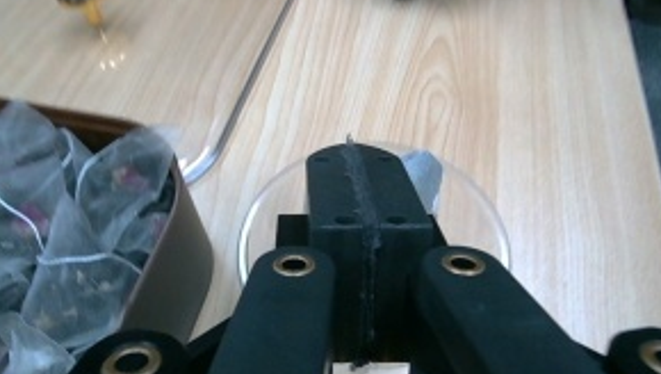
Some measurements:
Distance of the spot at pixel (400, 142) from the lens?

10.9 inches

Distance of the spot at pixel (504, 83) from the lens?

11.9 inches

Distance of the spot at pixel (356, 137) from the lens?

11.0 inches

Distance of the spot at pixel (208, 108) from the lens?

11.6 inches

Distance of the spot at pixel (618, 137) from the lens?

10.9 inches

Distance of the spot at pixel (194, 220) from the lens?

7.9 inches

